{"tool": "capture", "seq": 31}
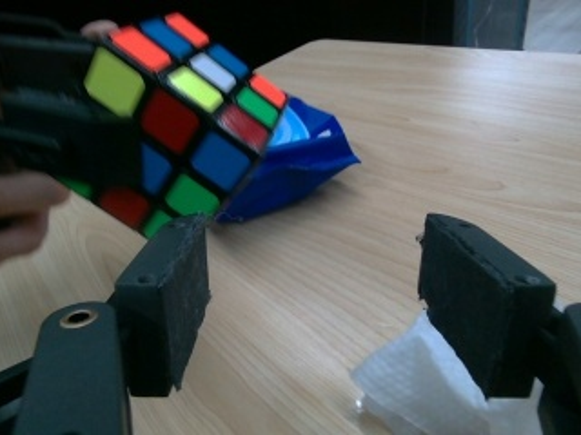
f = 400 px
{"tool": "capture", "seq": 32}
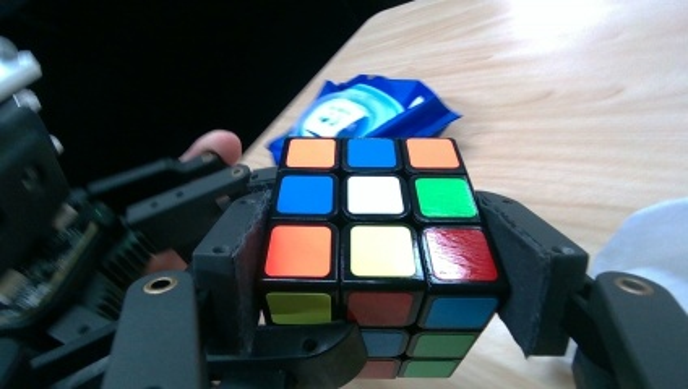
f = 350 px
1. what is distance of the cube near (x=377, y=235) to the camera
7.9 cm.
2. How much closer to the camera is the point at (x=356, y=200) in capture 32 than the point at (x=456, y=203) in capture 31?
18.8 cm.
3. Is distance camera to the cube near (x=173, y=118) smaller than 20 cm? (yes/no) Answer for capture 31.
Yes.
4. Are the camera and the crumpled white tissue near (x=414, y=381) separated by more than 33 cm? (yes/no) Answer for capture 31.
No.
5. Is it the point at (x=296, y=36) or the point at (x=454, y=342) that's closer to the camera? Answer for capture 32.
The point at (x=454, y=342).
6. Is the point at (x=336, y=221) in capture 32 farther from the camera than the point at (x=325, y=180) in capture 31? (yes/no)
No.
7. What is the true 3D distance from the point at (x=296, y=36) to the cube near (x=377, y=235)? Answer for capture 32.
123.0 cm.
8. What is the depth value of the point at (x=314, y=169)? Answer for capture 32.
9.6 cm.
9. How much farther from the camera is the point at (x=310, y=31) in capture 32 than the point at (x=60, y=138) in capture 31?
108.6 cm.
